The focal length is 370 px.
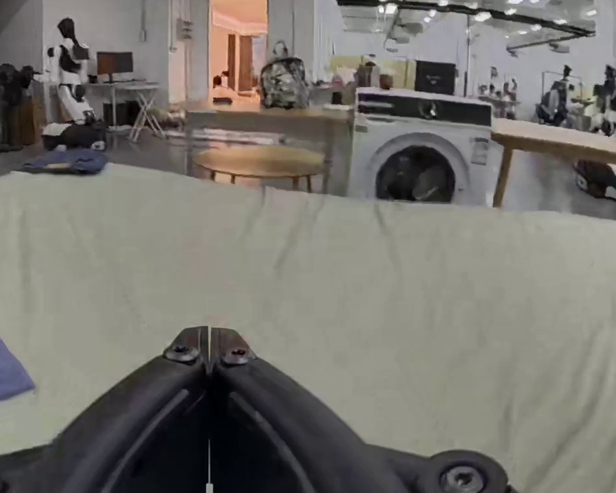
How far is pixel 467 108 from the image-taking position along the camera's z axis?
1378mm

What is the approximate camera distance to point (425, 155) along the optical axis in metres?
1.505

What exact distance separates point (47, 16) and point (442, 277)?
5536 mm

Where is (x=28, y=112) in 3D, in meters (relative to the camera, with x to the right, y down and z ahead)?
(-3.589, -1.647, 3.555)

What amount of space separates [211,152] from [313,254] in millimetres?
1598

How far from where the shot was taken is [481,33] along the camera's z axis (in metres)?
7.115

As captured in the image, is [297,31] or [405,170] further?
[297,31]

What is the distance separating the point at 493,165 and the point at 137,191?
1448 mm

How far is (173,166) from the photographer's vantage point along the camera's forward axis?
3409 millimetres

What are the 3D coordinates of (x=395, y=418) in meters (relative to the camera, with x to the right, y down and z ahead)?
(0.105, 0.190, 0.385)

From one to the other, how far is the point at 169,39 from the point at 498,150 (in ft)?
18.820

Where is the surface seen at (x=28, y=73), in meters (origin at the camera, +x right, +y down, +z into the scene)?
(-3.334, -2.015, 3.158)

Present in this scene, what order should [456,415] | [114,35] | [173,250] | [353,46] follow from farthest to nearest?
1. [353,46]
2. [114,35]
3. [173,250]
4. [456,415]

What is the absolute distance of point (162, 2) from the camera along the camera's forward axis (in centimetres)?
491.4

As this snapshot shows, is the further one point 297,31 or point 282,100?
point 297,31

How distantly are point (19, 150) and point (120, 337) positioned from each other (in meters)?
4.745

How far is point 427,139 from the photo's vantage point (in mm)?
1444

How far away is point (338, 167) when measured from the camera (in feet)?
5.603

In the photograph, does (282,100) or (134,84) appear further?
(134,84)

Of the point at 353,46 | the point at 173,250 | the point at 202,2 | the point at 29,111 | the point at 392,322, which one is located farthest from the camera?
the point at 353,46

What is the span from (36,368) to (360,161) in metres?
1.402

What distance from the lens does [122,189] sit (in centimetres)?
91.1

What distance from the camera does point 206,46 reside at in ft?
19.141
